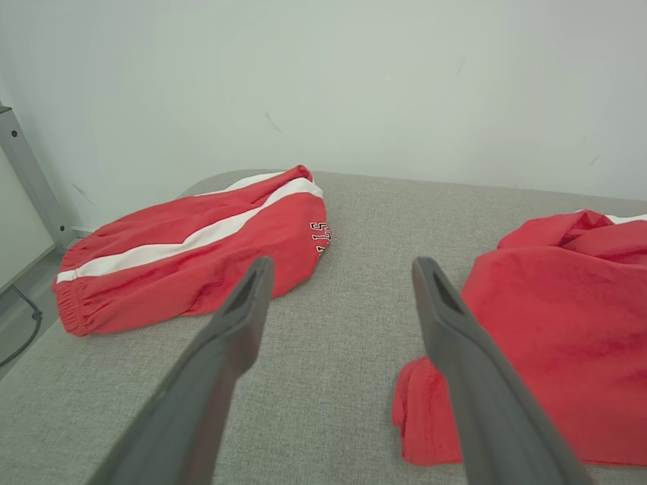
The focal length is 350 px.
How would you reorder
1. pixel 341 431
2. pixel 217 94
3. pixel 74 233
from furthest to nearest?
pixel 74 233 > pixel 217 94 > pixel 341 431

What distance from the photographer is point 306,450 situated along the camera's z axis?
0.654ft

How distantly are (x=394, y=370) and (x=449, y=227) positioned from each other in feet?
0.579

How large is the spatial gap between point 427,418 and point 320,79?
1.678ft

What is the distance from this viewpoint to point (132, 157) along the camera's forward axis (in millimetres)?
686

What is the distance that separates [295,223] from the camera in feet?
0.962

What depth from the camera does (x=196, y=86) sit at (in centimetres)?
58.5

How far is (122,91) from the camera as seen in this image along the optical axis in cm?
61.0

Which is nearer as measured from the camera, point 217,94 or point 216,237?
point 216,237

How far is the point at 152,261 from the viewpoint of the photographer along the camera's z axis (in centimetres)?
29.3

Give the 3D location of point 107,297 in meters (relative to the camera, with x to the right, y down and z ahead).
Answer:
(-0.161, 0.041, 0.265)

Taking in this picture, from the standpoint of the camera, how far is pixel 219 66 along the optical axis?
55.9 centimetres

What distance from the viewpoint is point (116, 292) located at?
26.8 centimetres

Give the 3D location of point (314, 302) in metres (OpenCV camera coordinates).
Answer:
(-0.007, 0.047, 0.273)

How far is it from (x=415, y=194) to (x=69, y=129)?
2.200 feet

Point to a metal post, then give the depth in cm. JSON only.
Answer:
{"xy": [28, 173], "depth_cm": 67.6}

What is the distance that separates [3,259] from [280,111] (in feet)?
1.988

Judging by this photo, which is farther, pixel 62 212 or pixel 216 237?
pixel 62 212
